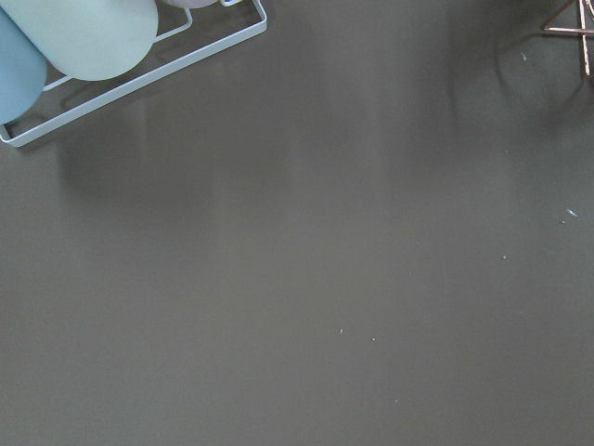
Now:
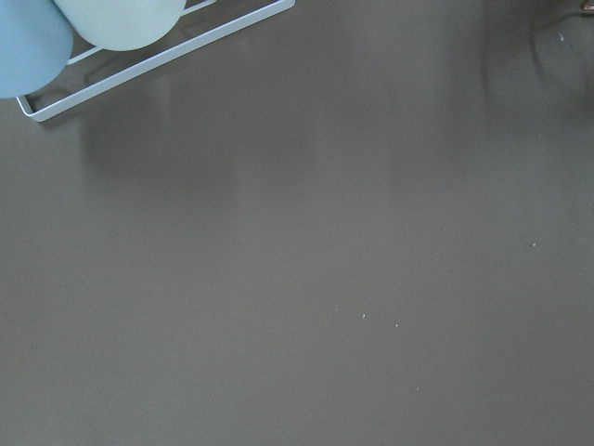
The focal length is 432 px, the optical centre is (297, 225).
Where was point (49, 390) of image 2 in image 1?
[29, 414]
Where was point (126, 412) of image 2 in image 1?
[107, 433]
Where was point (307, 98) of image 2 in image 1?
[281, 120]
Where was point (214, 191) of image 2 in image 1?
[192, 212]
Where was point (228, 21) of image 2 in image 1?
[203, 46]
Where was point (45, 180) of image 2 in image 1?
[24, 204]
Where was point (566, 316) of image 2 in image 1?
[537, 325]
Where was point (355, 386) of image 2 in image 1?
[334, 400]
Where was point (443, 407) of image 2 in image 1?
[420, 418]
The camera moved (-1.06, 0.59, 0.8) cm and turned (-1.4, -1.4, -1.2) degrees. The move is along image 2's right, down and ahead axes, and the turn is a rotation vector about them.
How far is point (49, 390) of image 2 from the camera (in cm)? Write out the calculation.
In image 1: (29, 414)
Lens distortion: small
With the camera's turn undone = (29, 414) rotated by (1.4, 1.4, 1.2) degrees = (42, 394)
Shift in x = 42 - 49 = -7 px, too small to triangulate
Depth ≈ 32.4 cm
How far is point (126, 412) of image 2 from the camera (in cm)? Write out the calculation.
In image 1: (107, 433)
Lens distortion: small
With the camera's turn undone = (107, 433) rotated by (1.4, 1.4, 1.2) degrees = (117, 414)
Shift in x = 117 - 126 = -9 px, too small to triangulate
Depth ≈ 32.6 cm
